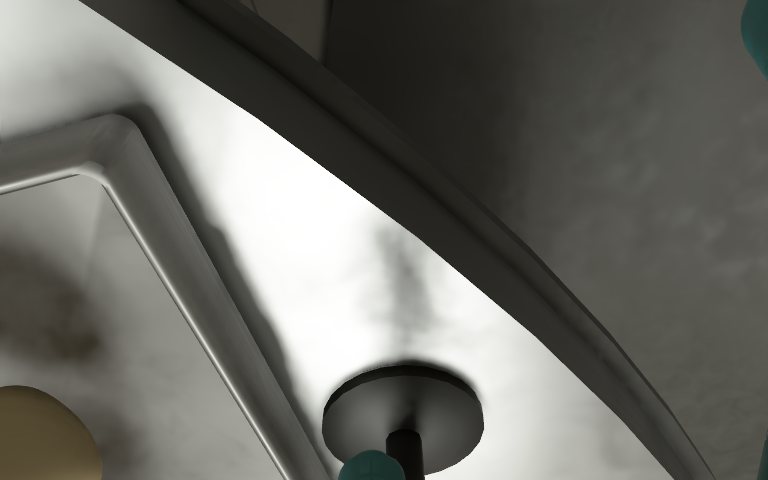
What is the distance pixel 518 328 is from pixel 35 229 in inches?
9.96

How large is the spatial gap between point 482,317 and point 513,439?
11.3cm

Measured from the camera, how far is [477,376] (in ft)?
1.32

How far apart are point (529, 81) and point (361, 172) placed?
922 millimetres

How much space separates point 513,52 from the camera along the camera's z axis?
3.794 ft

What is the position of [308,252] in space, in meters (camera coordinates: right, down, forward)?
(-0.038, 0.006, 0.343)

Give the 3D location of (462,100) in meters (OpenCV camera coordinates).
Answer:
(0.139, -0.247, 1.208)

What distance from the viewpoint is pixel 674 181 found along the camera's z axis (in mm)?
1322

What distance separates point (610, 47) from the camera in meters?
1.16

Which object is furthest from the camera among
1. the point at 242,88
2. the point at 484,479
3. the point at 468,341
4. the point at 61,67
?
the point at 484,479

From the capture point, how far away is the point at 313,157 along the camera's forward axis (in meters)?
0.31

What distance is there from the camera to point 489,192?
1.33m

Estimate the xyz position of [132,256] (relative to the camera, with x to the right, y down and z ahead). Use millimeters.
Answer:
(-124, 8, 335)

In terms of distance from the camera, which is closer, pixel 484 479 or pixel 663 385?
pixel 484 479

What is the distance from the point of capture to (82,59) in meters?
0.28

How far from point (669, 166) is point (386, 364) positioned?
1.08 m

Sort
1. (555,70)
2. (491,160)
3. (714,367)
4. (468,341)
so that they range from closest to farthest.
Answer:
(468,341) < (555,70) < (491,160) < (714,367)

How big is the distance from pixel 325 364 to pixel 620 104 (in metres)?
1.00

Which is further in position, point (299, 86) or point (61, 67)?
point (299, 86)

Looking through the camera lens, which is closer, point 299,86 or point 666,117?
point 299,86

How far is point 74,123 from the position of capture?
291 millimetres

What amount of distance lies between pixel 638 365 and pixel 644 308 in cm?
18.9

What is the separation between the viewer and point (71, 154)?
265 mm
